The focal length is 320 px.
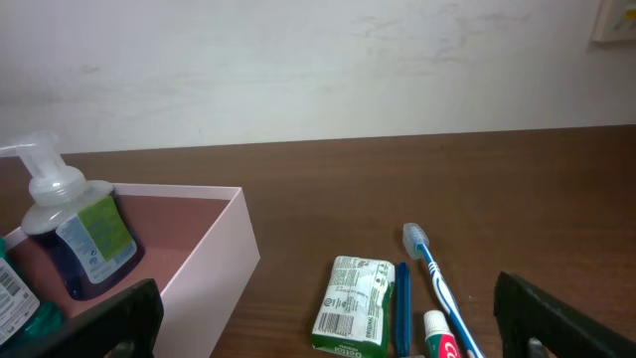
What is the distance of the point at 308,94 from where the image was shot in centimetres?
59.2

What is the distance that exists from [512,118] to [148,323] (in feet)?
2.11

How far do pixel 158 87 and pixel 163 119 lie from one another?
0.07 meters

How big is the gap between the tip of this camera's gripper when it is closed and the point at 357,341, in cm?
16.2

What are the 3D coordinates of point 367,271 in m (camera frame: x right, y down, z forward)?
(0.046, 0.082, 0.283)

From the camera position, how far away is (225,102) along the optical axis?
619mm

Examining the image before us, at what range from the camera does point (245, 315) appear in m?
0.29

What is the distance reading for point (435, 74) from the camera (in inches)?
21.53

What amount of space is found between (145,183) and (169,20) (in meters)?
0.28

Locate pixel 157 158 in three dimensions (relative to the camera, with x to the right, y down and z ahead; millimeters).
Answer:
(-316, -39, 644)

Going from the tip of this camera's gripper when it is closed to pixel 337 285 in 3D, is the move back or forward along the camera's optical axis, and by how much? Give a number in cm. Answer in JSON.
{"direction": "forward", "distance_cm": 17.9}

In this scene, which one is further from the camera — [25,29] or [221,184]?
[25,29]

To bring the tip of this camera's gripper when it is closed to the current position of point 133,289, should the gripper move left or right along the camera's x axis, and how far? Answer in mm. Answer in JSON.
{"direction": "left", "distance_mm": 46}

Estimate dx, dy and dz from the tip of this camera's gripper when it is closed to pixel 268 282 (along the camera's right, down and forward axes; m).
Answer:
(-0.047, 0.071, 0.231)

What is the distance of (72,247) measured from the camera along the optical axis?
0.30m

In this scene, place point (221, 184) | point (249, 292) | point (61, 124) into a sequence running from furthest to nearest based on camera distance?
point (61, 124)
point (221, 184)
point (249, 292)

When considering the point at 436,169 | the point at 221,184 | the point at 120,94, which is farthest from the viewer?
the point at 120,94

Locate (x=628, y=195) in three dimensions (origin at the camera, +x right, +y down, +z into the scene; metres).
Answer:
(0.377, 0.021, 0.384)

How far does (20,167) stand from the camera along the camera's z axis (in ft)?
2.25

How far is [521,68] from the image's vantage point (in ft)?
1.72

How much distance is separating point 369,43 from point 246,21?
20.8 centimetres

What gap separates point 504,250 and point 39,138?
0.45 m

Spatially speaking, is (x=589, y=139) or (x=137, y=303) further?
(x=589, y=139)

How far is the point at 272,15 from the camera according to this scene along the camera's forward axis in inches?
20.87

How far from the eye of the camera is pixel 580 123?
0.56 meters

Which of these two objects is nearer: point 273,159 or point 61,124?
point 273,159

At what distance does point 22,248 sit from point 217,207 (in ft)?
0.57
